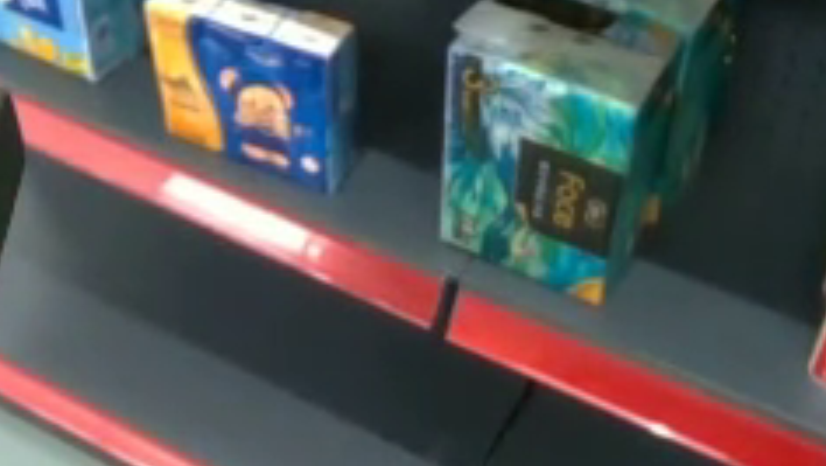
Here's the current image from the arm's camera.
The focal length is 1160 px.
Query: Would you say the toothpaste box at (253,57) is wider than 8.4 cm? (Y/N)
Result: Y
Query: Which horizontal direction must the toothpaste box at (253,57) itself travel to be centred in the picture?
Result: right
